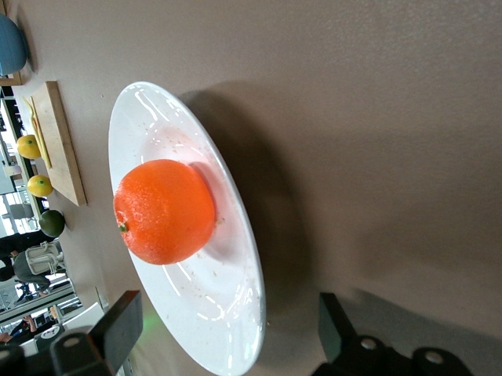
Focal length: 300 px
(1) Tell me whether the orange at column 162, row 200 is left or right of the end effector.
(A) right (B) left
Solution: B
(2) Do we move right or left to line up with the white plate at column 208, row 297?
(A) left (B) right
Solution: A
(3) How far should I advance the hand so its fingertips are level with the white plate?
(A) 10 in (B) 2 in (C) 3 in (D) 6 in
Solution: C
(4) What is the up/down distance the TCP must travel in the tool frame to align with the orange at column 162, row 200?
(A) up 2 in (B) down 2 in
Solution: A
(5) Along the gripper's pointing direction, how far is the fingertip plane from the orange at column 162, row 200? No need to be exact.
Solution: 1 in
